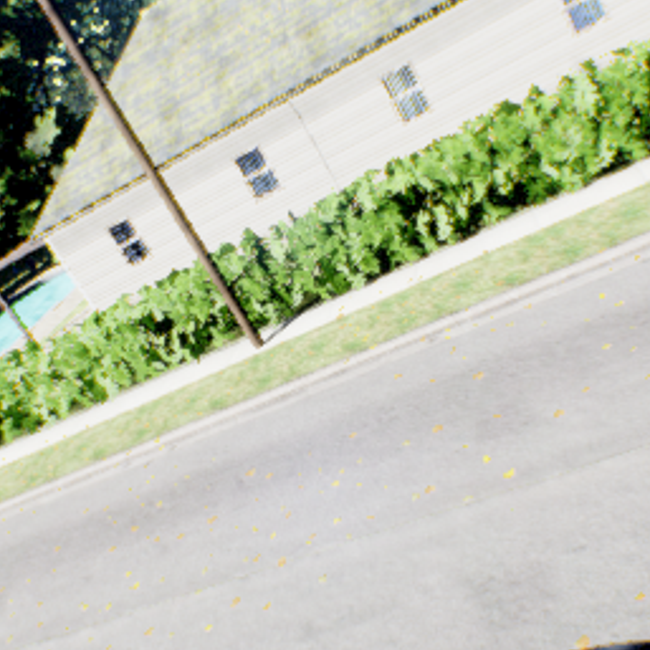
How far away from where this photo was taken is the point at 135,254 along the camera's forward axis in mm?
26792

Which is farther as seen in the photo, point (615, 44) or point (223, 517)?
point (615, 44)

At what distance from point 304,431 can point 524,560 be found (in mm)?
4940

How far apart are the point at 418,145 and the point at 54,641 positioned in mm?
17479

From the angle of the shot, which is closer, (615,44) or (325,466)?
(325,466)

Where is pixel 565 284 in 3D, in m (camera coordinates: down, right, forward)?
(-0.56, 3.32, 11.39)

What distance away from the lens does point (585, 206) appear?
13.3 m

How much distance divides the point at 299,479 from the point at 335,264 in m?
6.01

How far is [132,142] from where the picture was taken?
46.2ft

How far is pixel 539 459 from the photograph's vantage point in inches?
321

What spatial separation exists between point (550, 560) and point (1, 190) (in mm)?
49529

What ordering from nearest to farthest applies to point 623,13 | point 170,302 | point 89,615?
1. point 89,615
2. point 170,302
3. point 623,13

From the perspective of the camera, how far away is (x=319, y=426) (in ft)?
37.3

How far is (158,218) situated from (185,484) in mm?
15294

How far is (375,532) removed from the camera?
27.7 feet

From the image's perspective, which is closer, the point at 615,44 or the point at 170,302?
the point at 170,302

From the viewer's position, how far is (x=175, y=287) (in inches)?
666

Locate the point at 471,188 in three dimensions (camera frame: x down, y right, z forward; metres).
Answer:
(-2.53, 2.69, 15.16)

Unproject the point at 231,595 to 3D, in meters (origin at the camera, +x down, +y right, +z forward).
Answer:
(2.95, -1.04, 8.76)

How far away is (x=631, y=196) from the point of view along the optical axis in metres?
12.7

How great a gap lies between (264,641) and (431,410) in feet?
11.9

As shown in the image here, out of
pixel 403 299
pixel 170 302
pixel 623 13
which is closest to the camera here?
pixel 403 299

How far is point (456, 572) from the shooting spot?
7290 millimetres
